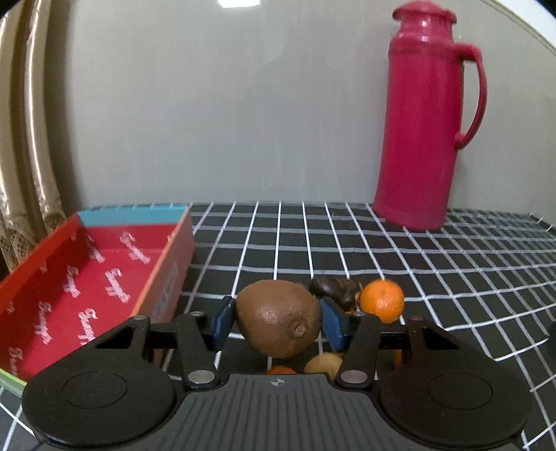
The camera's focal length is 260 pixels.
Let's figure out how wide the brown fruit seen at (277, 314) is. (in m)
Something like 0.045 m.
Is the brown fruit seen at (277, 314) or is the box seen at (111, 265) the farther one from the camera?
Looks like the box.
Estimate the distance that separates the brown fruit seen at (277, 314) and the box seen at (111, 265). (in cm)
The distance is about 24.5 cm.
